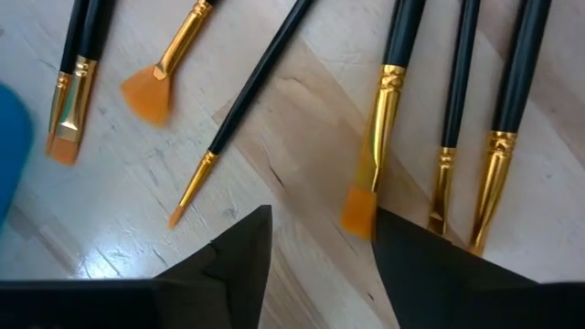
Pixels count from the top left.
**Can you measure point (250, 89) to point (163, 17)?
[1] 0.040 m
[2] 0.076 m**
1

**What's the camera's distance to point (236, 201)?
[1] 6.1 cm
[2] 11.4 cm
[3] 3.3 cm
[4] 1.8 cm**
2

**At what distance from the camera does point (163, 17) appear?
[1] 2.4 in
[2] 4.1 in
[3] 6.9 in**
2

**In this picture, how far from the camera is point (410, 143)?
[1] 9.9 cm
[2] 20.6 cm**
1

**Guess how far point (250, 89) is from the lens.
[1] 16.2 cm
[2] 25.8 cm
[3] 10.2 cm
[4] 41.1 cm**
3

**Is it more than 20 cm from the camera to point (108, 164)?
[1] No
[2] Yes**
1

